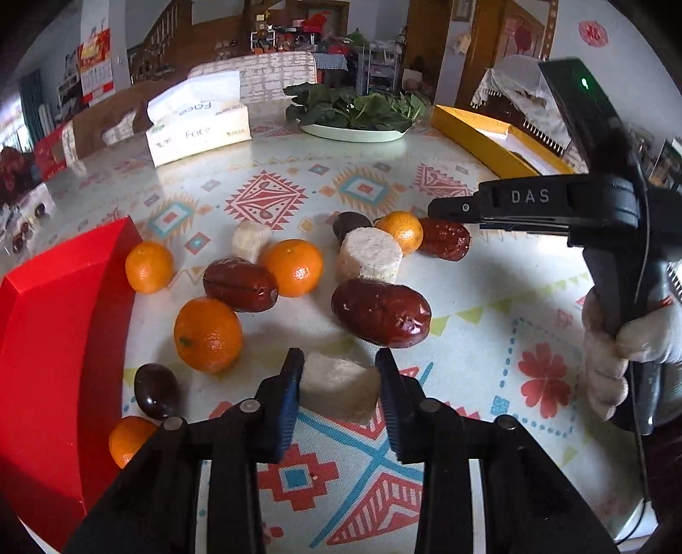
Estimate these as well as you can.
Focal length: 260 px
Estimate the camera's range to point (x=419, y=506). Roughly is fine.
~3 in
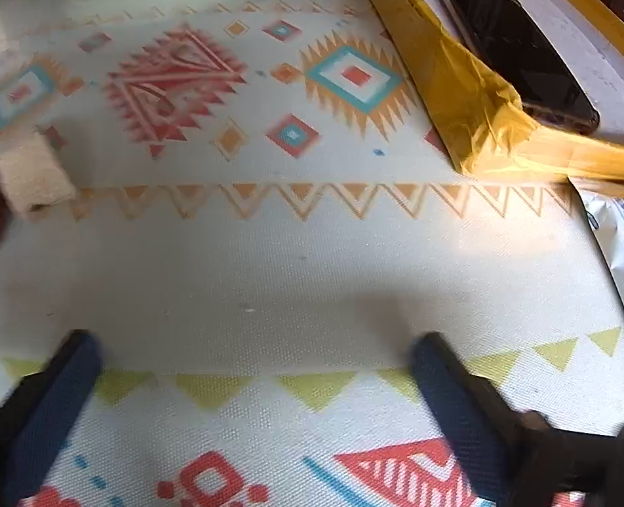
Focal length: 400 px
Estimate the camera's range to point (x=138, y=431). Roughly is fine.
~4 in
